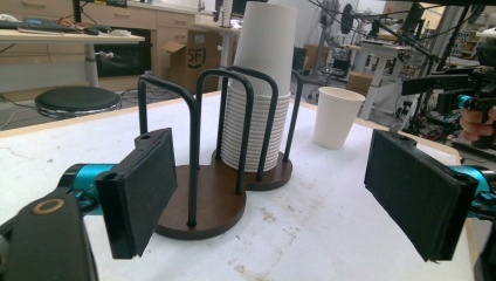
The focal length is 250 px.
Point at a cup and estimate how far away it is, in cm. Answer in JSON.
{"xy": [339, 102], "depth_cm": 39.4}
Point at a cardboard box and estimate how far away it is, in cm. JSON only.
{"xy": [195, 55], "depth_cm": 245.1}
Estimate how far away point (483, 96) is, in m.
0.31
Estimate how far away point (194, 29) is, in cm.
235.6
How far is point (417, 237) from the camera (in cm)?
7.5
